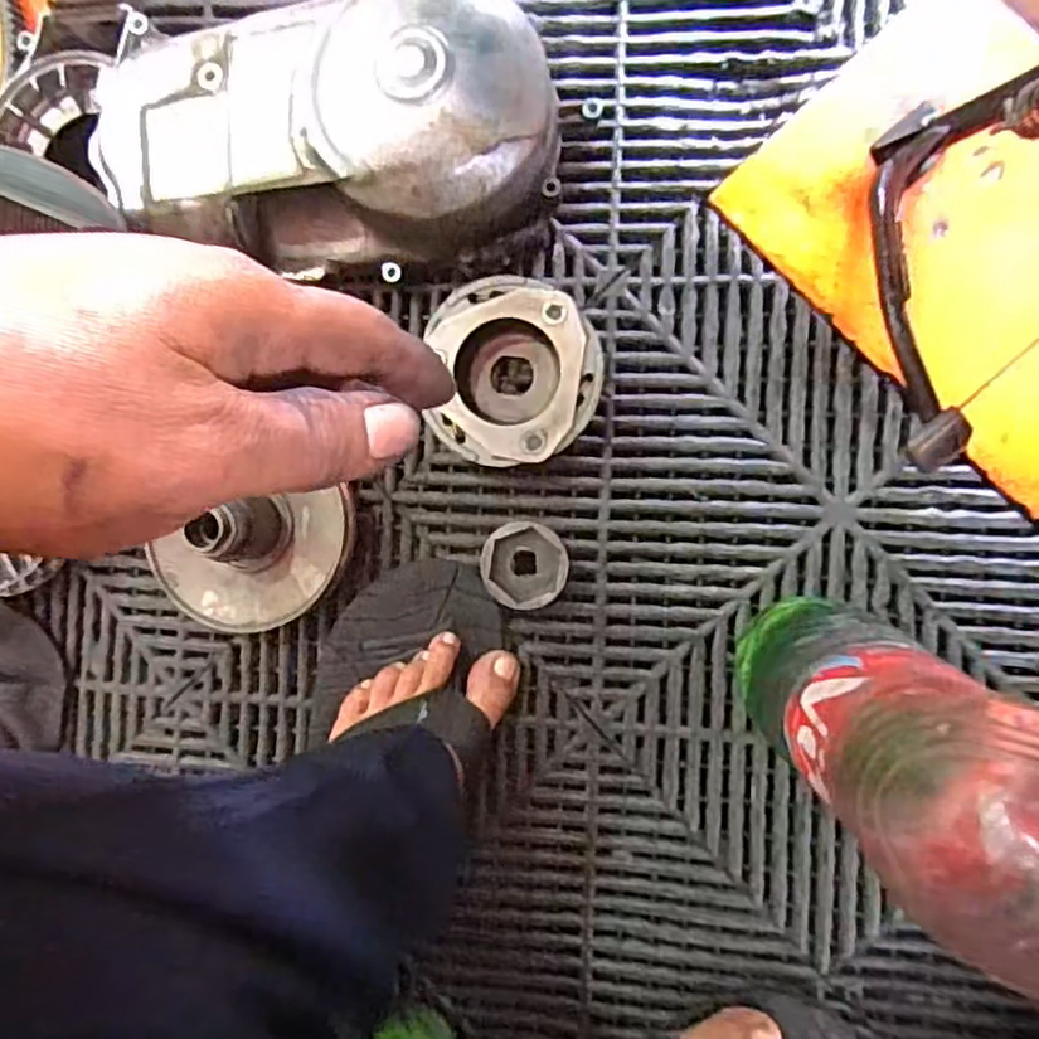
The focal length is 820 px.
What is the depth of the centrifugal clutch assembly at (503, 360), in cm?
51.6
